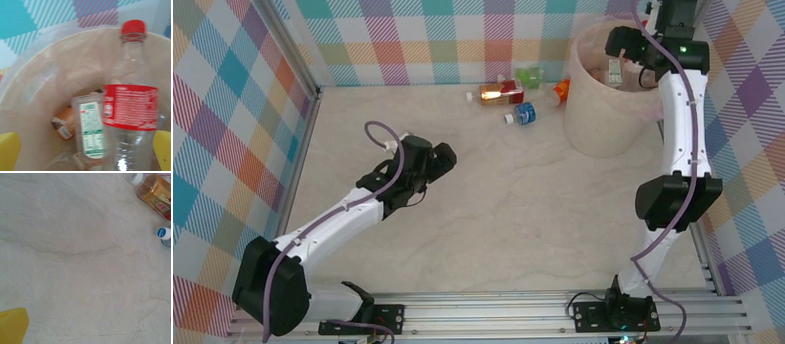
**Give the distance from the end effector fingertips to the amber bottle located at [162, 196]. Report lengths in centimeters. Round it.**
36 cm.

